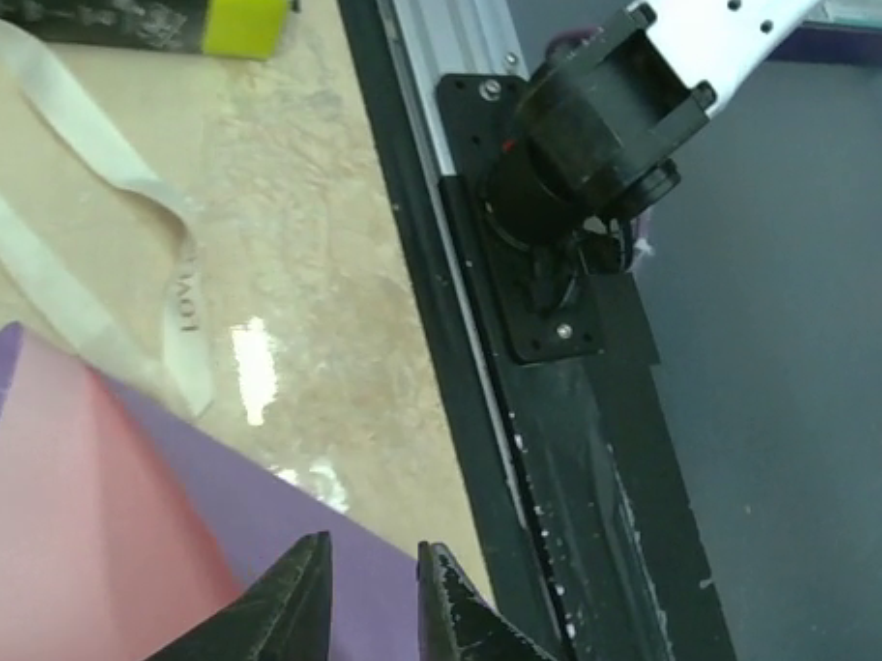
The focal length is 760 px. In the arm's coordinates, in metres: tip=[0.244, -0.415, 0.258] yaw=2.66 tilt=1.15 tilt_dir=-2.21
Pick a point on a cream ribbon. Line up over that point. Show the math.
Cream ribbon: pixel (57, 93)
Where the gripper would land: (226, 609)
Error right in the image ~ -0.106 m
Error up in the image ~ 0.257 m
Image right, in the arm's axes = (cos(yaw), sin(yaw)) = (cos(2.66), sin(2.66)) = (-0.886, 0.463)
Image up, in the arm's axes = (-sin(yaw), cos(yaw)) = (-0.463, -0.886)
Move = error right * image right + error up * image up = -0.106 * (-0.886, 0.463) + 0.257 * (-0.463, -0.886) = (-0.025, -0.277) m
Goal = tip + move = (0.244, -0.415) + (-0.025, -0.277) = (0.219, -0.692) m
Distance to move = sqrt((-0.025)**2 + (-0.277)**2) = 0.278 m
Lined up to begin with (within 0.02 m)? 0.278 >= 0.02, so no
